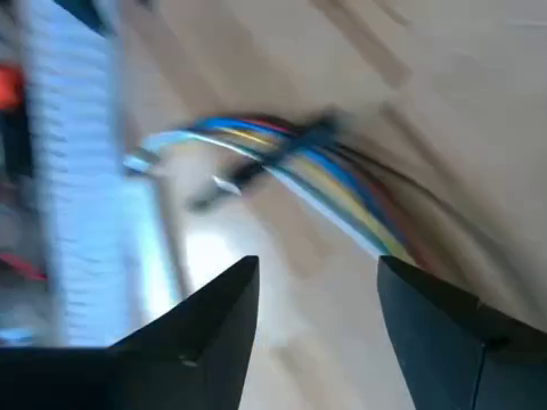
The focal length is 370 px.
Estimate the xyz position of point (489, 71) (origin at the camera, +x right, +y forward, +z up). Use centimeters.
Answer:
(7.8, 12.9, 4.8)

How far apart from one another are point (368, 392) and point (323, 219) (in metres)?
0.097

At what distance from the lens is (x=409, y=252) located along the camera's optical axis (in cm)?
16.4

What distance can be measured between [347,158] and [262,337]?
0.141 m

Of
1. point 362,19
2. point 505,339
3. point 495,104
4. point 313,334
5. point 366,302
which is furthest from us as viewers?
point 313,334

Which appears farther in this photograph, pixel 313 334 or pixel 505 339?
pixel 313 334

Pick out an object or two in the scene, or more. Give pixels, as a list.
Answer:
- dark band [316, 123]
- wires [298, 171]

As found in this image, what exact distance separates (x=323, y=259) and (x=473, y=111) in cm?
10.5

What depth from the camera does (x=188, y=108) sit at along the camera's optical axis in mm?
266

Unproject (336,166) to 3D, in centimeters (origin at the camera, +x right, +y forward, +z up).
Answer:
(3.1, 18.1, 1.9)

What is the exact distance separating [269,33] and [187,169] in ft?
0.397

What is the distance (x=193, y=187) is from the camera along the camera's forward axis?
0.280m

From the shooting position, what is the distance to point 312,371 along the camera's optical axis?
0.730 ft

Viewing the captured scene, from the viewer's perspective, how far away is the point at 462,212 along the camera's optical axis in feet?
0.474

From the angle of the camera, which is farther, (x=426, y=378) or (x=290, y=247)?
(x=290, y=247)

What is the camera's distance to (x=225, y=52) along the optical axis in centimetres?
22.9

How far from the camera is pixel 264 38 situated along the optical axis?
8.03 inches

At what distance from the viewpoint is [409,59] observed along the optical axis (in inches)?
5.88
